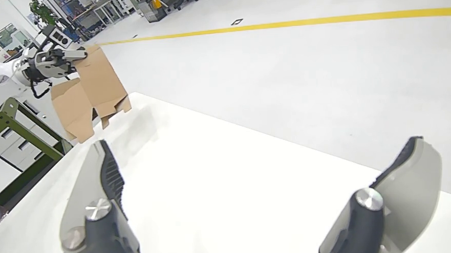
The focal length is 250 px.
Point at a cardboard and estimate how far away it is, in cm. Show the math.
Location: (99, 90)
Edges: (56, 112), (117, 76)
Size in the image = sqrt((117 - 56)^2 + (112 - 76)^2) = 71 px
Actual size: about 16.8 cm
Depth = focal length * actual size / size in the image = 250 * 16.8 / 71 = 59.2 cm
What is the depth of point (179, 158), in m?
0.498
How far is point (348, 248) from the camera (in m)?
0.064
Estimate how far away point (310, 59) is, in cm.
165.5
